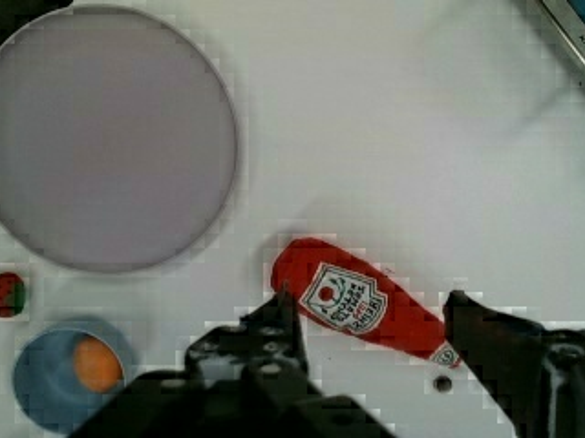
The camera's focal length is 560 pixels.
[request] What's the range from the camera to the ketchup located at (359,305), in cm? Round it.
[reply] approx. 51 cm
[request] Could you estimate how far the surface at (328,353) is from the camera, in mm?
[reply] approx. 522 mm
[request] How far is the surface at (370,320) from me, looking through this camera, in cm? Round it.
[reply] approx. 51 cm
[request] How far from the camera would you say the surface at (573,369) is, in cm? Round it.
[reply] approx. 12 cm
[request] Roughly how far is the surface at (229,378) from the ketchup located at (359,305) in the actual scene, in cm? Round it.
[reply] approx. 41 cm
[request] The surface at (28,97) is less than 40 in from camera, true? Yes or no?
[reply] yes
